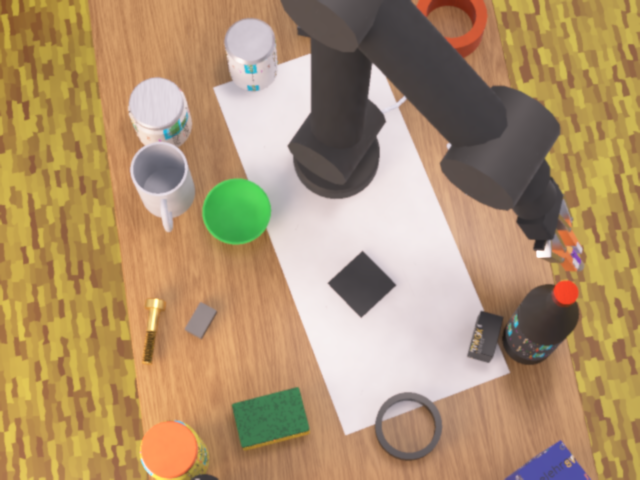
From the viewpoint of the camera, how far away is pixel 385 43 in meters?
1.353

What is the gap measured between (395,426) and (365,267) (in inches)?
9.29

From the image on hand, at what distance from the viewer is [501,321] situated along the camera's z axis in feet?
5.887

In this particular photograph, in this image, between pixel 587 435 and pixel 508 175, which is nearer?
pixel 508 175

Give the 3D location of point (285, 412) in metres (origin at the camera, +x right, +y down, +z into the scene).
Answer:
(-0.048, 0.241, 1.772)

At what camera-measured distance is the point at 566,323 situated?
1627mm

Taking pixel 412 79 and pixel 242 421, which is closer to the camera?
pixel 412 79

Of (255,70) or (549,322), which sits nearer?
(549,322)

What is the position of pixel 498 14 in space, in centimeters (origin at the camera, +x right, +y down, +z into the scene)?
(40.9, -51.7, 290.5)

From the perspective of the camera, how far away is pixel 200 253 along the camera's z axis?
1.876m

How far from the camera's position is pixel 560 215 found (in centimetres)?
161.1

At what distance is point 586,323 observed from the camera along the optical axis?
8.898 ft

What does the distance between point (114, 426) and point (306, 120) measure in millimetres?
1113

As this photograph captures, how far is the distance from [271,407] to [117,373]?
3.226ft

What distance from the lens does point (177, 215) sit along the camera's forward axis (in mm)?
1888

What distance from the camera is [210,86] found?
1.947 m

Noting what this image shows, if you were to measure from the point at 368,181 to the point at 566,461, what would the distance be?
0.523m
